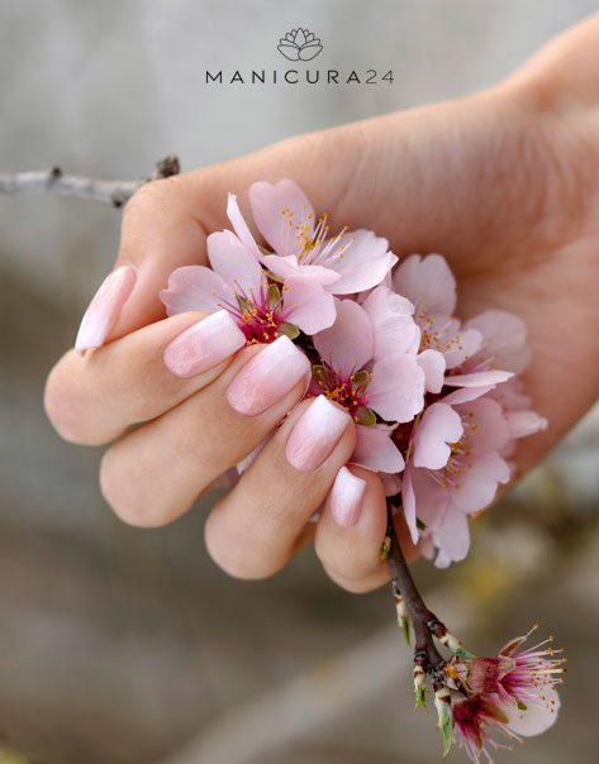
What's the range from the camera to the blossom cluster located at <378, 354> (millimetres)? Answer in JSON.
=> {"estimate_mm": 229}
What's the range from the camera to the cherry blossom branch located at <414, 609> (millimetres)? Answer in JSON.
=> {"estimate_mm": 216}
What is the depth value of the pink blossom located at <371, 373> (millimetres)? Answer in JSON.
=> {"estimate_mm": 228}
